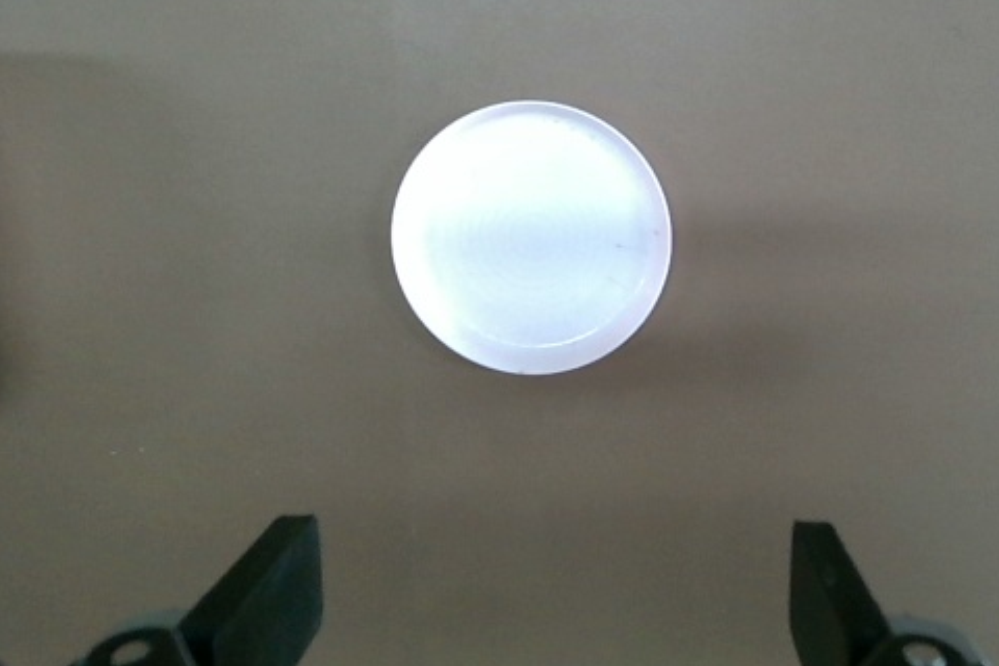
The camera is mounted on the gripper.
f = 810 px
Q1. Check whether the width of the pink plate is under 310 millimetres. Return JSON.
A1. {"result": true}

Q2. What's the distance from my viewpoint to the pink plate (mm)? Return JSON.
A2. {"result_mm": 547}

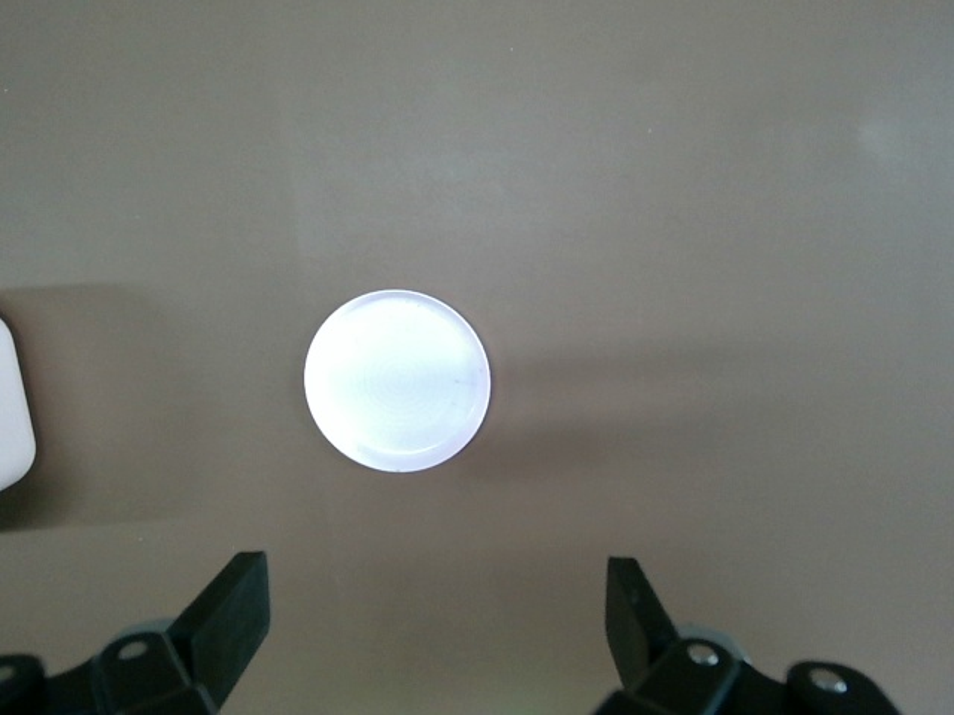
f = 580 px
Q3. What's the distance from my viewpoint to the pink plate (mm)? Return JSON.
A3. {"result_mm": 585}

